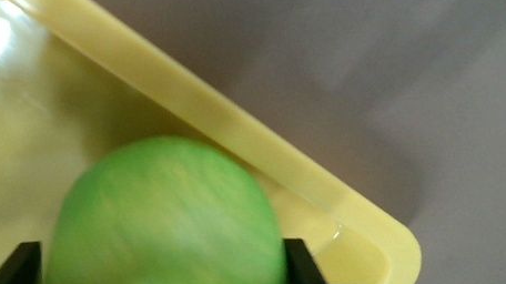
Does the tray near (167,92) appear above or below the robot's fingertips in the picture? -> above
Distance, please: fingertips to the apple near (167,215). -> about 2.1 in
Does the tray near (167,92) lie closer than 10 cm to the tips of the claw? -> yes
